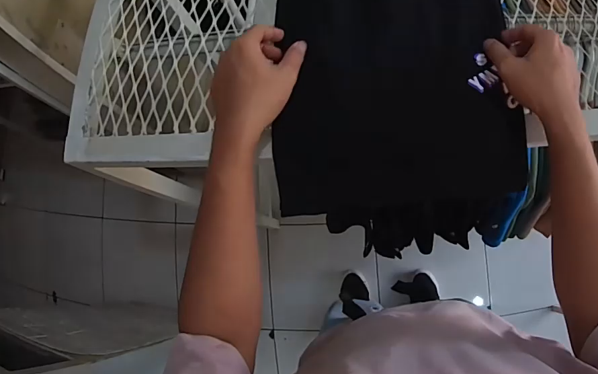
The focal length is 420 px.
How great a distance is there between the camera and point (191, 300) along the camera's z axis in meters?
0.40

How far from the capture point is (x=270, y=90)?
39.8 centimetres

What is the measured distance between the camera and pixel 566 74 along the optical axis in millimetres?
331

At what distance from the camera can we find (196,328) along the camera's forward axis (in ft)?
1.30

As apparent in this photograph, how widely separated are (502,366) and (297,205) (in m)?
0.27

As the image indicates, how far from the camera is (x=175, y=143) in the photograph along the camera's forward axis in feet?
1.61

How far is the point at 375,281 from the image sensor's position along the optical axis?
142.3 centimetres

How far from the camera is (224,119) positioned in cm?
39.4

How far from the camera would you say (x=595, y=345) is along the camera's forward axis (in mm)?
293

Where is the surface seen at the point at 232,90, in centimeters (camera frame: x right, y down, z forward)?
(-6.6, -9.0, 39.0)

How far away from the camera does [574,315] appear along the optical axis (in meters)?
0.34

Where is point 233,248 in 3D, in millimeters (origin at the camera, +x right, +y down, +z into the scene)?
(-65, 60, 398)

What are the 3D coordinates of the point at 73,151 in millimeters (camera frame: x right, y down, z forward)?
(-323, -31, 521)
